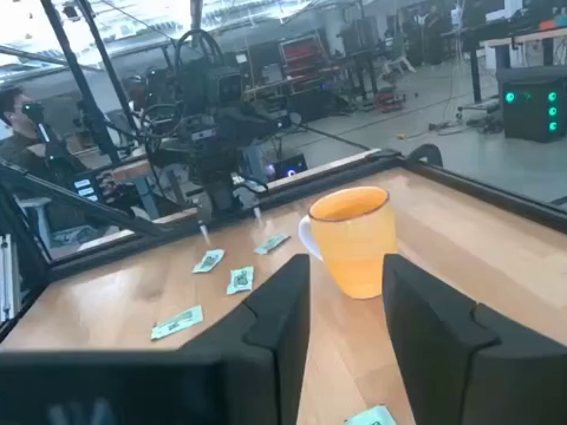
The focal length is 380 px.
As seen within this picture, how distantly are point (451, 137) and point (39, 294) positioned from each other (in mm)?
3946

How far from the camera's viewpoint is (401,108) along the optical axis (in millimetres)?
4498

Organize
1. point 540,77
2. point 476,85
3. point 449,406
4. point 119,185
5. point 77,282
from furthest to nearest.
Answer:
point 476,85
point 540,77
point 119,185
point 77,282
point 449,406

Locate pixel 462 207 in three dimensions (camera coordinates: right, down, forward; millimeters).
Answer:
(265, -8, 544)

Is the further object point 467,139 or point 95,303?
point 467,139

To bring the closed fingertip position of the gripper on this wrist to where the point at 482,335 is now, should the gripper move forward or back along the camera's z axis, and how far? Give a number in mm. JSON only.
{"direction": "back", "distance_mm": 51}

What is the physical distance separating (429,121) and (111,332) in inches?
165.94

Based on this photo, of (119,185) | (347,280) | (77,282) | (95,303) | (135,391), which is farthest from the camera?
(119,185)

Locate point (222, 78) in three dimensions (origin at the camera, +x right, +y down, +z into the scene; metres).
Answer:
(-0.090, -0.201, 0.581)

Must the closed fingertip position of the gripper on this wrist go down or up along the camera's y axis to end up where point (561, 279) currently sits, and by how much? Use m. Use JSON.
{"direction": "down", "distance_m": 0.045}

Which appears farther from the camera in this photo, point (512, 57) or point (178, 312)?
point (512, 57)

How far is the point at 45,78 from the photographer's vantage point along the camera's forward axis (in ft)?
9.160

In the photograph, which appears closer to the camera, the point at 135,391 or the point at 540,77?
the point at 135,391

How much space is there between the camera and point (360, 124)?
14.050 feet

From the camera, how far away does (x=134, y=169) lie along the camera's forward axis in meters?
2.043

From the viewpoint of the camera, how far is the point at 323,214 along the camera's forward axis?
414 mm

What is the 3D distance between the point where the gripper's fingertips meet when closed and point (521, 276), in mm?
338

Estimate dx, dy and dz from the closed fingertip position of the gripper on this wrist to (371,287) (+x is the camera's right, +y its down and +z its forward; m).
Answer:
(0.074, 0.061, 0.290)

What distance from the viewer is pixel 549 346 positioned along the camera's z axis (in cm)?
5.4

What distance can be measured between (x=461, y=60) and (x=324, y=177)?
14.269ft

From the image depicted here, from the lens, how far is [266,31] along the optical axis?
420.5 cm

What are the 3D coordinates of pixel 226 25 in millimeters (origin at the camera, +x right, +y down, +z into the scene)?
(-606, -2010, 4150)

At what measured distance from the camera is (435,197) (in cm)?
60.4

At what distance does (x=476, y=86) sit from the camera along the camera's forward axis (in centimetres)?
425.7

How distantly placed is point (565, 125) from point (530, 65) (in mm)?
641

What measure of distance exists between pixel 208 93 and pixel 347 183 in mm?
346

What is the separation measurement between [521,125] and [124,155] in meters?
3.157
